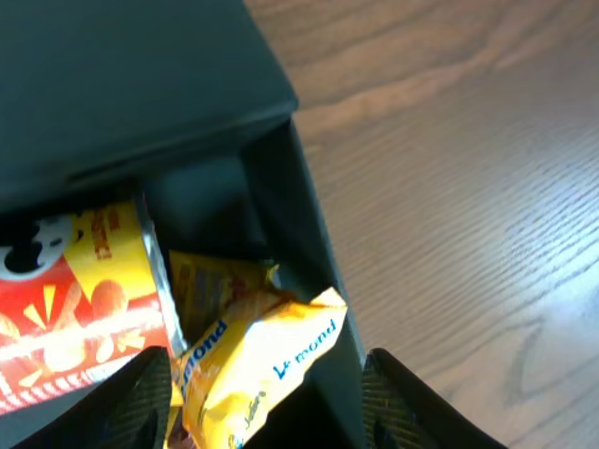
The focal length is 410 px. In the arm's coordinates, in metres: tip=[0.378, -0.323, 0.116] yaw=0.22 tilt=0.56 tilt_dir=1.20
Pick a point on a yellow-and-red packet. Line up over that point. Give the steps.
Yellow-and-red packet: pixel (237, 373)
Going straight down, the gripper lands at: (209, 314)
Offset right in the image ≈ 0.007 m
Offset up in the image ≈ -0.016 m
Image right, in the arm's axes = (cos(yaw), sin(yaw)) = (cos(0.22), sin(0.22)) = (0.976, 0.218)
Image up, in the arm's axes = (-sin(yaw), cos(yaw)) = (-0.218, 0.976)
Move = offset right × image right + offset up × image up = 0.007 × (0.976, 0.218) + (-0.016) × (-0.218, 0.976) = (0.010, -0.014) m
New position = tip + move = (0.378, -0.323) + (0.010, -0.014) = (0.388, -0.337) m
Distance to move = √(0.010² + (-0.014)²) = 0.017 m
Already lined up (within 0.02 m)? 0.017 < 0.02, so yes
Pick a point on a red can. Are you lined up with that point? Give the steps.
Red can: pixel (13, 312)
Going straight down, the gripper lands at: (209, 314)
Offset right in the image ≈ -0.063 m
Offset up in the image ≈ 0.006 m
Image right, in the arm's axes = (cos(yaw), sin(yaw)) = (cos(0.22), sin(0.22)) = (0.976, 0.218)
Image up, in the arm's axes = (-sin(yaw), cos(yaw)) = (-0.218, 0.976)
Move = offset right × image right + offset up × image up = -0.063 × (0.976, 0.218) + 0.006 × (-0.218, 0.976) = (-0.063, -0.008) m
New position = tip + move = (0.378, -0.323) + (-0.063, -0.008) = (0.315, -0.331) m
Distance to move = √((-0.063)² + (-0.008)²) = 0.064 m
Lined up (within 0.02 m)? 0.064 ≥ 0.02, so no
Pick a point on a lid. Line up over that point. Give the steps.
Lid: pixel (24, 92)
Going straight down, the gripper lands at: (209, 314)
Offset right in the image ≈ -0.060 m
Offset up in the image ≈ 0.074 m
Image right, in the arm's axes = (cos(yaw), sin(yaw)) = (cos(0.22), sin(0.22)) = (0.976, 0.218)
Image up, in the arm's axes = (-sin(yaw), cos(yaw)) = (-0.218, 0.976)
Move = offset right × image right + offset up × image up = -0.060 × (0.976, 0.218) + 0.074 × (-0.218, 0.976) = (-0.075, 0.059) m
New position = tip + move = (0.378, -0.323) + (-0.075, 0.059) = (0.303, -0.264) m
Distance to move = √((-0.075)² + 0.059²) = 0.095 m
Already lined up (within 0.02 m)? 0.095 ≥ 0.02, so no
